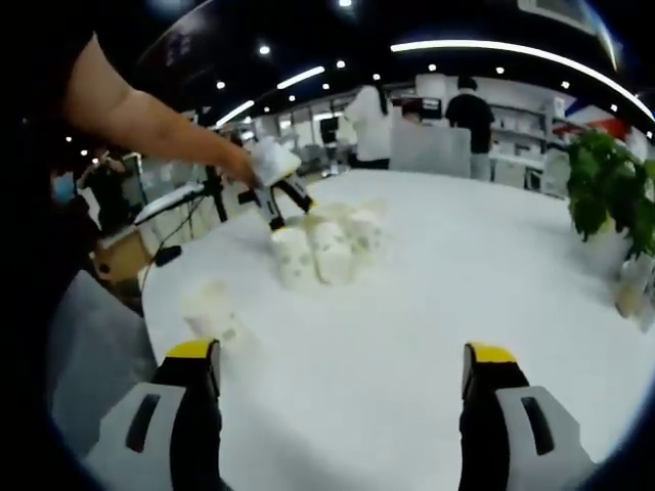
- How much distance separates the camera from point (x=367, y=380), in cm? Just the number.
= 18.7
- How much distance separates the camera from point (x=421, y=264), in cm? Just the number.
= 34.7
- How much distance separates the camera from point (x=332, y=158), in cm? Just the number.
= 514.5
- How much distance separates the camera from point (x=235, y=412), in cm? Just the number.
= 15.5
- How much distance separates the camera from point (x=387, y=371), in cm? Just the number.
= 19.2
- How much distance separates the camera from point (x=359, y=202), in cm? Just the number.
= 67.9
